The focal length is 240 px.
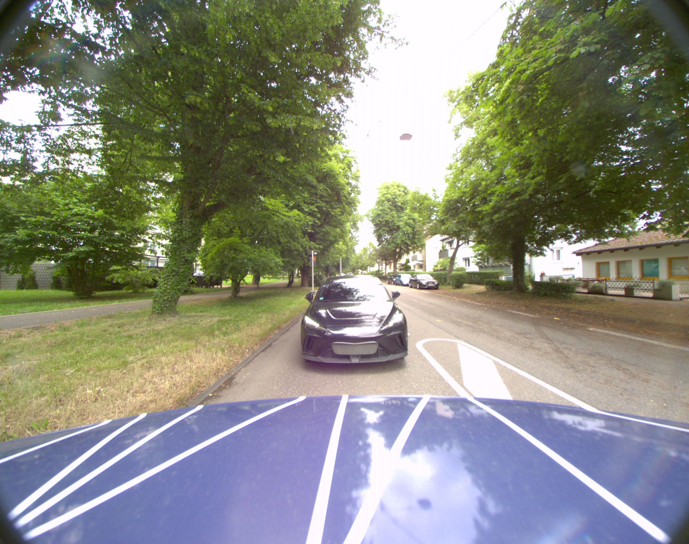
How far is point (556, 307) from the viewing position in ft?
34.8

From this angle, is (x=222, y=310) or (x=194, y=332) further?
(x=222, y=310)

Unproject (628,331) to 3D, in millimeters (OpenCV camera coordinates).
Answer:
(7490, 1508, 6404)

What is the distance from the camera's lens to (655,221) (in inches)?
330

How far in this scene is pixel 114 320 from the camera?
770 centimetres

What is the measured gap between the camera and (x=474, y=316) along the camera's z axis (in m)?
8.81

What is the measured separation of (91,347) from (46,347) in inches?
30.3

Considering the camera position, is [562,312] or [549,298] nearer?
[562,312]

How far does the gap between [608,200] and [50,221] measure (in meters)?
24.6

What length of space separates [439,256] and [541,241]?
25.5m

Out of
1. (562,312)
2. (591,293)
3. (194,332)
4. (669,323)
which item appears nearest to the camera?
(194,332)

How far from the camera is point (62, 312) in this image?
8.88 metres

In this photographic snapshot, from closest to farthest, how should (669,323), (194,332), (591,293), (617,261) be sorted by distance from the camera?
(194,332), (669,323), (591,293), (617,261)

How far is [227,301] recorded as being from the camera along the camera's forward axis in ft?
42.8

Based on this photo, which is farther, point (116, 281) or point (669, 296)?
point (116, 281)

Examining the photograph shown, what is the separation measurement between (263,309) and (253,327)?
3276 millimetres

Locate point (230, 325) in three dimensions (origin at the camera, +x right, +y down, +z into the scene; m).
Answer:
(-3.16, 1.40, 6.65)

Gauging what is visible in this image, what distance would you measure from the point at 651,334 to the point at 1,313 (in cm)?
2033

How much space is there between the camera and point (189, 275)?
646 centimetres

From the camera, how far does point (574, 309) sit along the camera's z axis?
999 cm

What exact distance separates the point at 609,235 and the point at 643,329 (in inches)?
319

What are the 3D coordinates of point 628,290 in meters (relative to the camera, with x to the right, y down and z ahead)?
(14.44, 0.83, 12.37)

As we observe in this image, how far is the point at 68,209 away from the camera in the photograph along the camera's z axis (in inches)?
427
